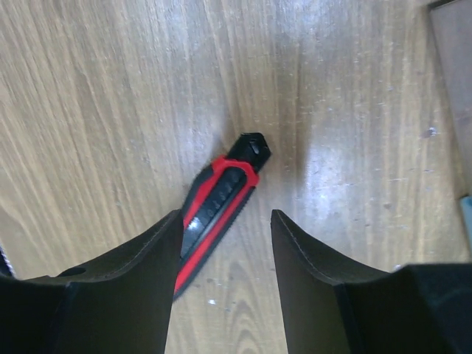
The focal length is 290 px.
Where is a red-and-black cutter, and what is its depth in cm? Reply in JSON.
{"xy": [222, 188], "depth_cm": 16.3}
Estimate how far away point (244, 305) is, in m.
0.216
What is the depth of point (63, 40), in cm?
15.8
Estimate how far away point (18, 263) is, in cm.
22.8
